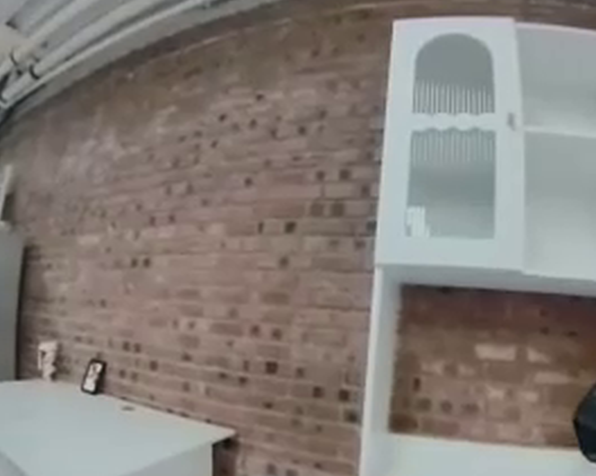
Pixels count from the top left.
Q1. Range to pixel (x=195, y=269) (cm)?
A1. roughly 131.6 centimetres

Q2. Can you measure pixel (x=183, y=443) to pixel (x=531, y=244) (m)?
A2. roughly 1.171 metres

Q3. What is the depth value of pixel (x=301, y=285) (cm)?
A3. roughly 111.1 centimetres

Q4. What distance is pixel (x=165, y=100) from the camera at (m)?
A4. roughly 1.667 metres

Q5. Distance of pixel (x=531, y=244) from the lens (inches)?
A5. roughly 31.1 inches

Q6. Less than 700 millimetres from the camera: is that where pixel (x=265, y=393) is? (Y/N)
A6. N

